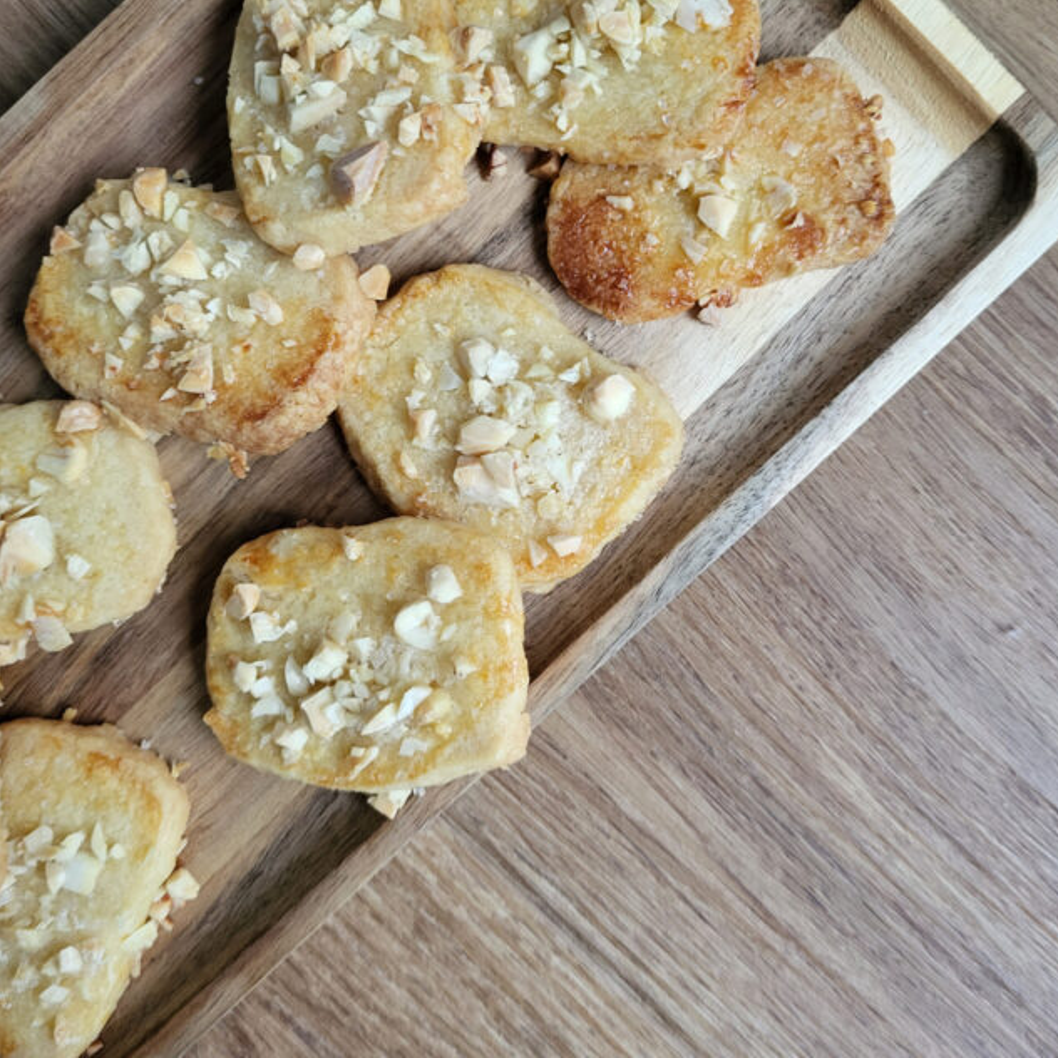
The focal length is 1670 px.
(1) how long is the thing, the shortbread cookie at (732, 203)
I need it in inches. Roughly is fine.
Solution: 2
